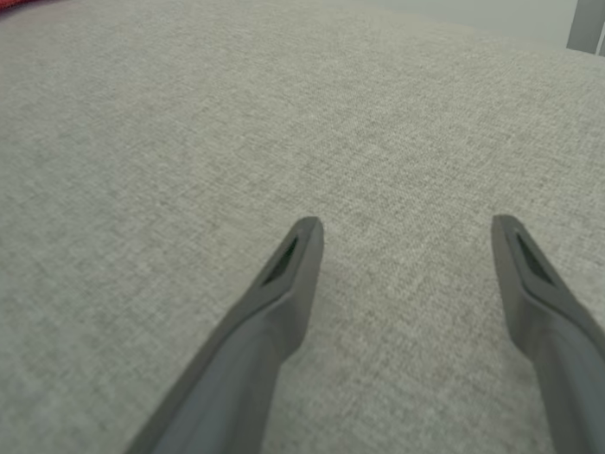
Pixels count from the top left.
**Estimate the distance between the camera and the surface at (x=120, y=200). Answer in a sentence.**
That's 14.9 centimetres.

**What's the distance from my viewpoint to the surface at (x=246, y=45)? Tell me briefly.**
Looks like 23.1 centimetres.

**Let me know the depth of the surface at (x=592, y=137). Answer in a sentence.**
The depth is 13.9 centimetres.

